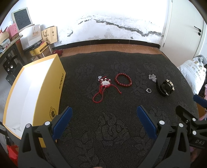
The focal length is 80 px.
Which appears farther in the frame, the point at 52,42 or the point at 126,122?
the point at 52,42

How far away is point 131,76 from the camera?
30.9 centimetres

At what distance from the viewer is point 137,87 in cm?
27.6

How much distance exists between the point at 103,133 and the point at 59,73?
25.2 centimetres

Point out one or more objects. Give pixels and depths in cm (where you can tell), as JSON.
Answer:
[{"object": "silver chain", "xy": [152, 77]}, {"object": "open yellow box", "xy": [33, 98]}, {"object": "dark patterned cloth", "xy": [103, 129], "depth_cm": 19.3}, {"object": "silver ring", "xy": [148, 90]}, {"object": "red bead bracelet", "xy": [123, 80]}, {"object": "pale pendant", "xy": [106, 82], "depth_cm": 28.2}]

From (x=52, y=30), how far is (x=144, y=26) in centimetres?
174.5

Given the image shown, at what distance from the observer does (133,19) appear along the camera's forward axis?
1.016 metres

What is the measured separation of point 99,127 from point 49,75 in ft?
0.684

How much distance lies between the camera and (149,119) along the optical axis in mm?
73

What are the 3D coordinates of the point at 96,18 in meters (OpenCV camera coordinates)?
(-0.122, -1.141, 1.025)

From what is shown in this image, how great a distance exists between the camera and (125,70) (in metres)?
0.331

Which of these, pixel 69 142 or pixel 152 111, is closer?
pixel 69 142

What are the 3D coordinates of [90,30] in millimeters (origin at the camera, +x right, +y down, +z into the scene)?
(-242, -977, 1214)

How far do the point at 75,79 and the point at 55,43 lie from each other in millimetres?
1583

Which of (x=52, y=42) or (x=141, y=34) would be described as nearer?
(x=52, y=42)

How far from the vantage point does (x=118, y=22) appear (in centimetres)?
109.8

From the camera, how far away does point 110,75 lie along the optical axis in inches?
12.41

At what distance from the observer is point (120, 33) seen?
1278mm
